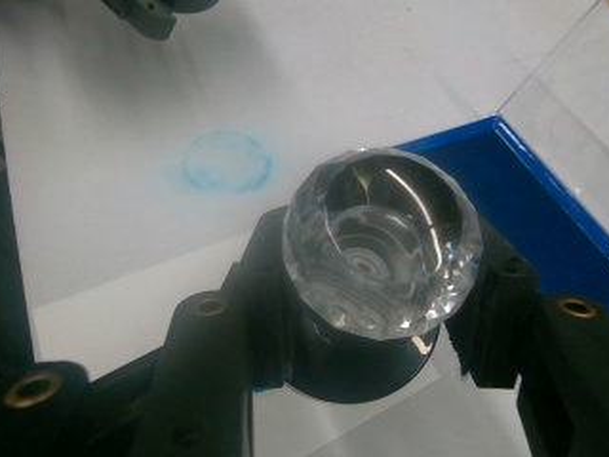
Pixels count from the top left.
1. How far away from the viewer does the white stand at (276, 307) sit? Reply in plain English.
I can't answer that: there isn't a white stand in the photo.
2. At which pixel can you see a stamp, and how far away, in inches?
(381, 244), 3.6 in
